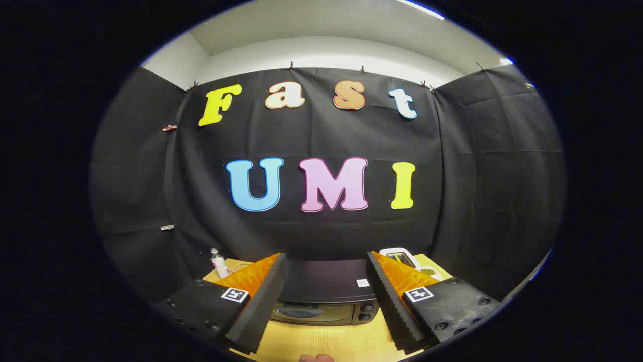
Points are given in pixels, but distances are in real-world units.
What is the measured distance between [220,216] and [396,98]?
4.683ft

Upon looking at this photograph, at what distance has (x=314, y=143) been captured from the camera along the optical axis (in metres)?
0.844

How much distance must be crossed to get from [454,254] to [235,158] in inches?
61.63

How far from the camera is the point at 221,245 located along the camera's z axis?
0.763m

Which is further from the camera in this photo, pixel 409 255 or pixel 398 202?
pixel 398 202

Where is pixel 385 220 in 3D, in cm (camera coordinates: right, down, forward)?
(34.3, 22.2, 89.5)

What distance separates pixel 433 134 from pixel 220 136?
4.672 feet

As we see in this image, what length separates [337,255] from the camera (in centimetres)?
85.3

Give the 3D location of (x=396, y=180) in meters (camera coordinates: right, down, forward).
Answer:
(0.414, -0.049, 0.909)

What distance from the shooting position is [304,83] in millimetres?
824

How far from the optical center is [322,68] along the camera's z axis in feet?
2.752

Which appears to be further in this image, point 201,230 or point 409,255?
point 201,230

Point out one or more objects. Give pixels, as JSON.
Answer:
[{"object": "pale wooden table", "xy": [326, 342]}]

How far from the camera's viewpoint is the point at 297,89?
0.819 m

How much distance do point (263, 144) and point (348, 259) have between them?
87.1 cm

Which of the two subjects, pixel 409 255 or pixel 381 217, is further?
pixel 381 217

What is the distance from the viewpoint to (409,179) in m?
0.923

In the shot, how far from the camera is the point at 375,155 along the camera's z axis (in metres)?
0.894
